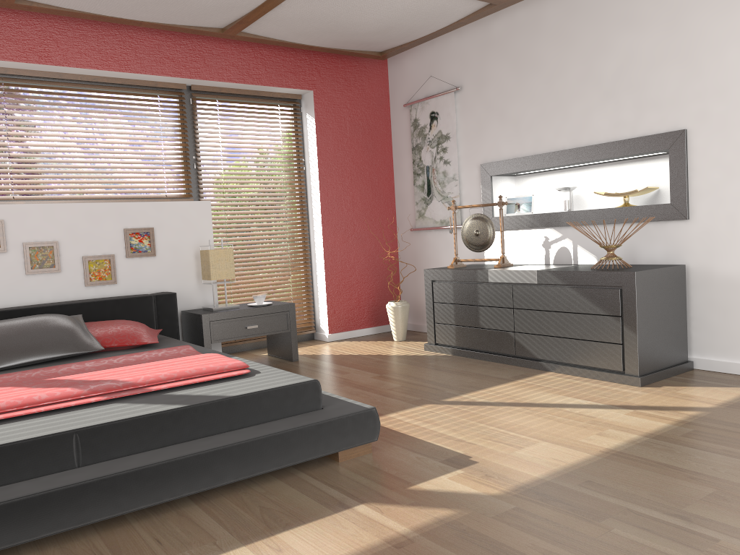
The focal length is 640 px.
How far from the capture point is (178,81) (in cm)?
475

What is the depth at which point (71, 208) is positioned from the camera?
4.16 metres

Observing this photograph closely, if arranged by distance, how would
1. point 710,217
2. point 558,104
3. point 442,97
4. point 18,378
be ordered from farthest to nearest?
1. point 442,97
2. point 558,104
3. point 710,217
4. point 18,378

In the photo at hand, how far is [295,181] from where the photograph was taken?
17.8 ft

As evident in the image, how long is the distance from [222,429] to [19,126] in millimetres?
3018

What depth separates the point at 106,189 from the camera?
461 centimetres

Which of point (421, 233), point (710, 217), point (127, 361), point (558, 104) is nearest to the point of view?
point (127, 361)

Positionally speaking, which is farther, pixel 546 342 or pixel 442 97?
pixel 442 97

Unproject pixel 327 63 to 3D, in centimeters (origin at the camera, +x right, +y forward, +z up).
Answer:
(-36, 538, 179)

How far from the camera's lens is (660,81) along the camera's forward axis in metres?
3.73

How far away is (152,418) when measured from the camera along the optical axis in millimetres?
2207

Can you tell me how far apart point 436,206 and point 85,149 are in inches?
107

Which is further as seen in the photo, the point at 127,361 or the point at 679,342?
the point at 679,342

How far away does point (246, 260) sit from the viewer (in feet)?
17.0

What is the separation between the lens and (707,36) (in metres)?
3.49

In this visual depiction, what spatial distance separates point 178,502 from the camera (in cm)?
220

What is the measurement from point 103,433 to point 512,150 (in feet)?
11.5

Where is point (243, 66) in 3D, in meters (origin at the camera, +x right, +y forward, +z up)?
(-0.97, 4.95, 1.63)

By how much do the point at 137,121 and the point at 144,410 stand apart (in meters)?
3.08

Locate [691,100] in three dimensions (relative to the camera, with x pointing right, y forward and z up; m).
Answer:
(1.80, 3.59, 0.99)

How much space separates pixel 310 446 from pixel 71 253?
2.59 m

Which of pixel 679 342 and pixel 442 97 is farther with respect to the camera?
pixel 442 97

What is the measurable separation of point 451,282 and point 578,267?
0.93m
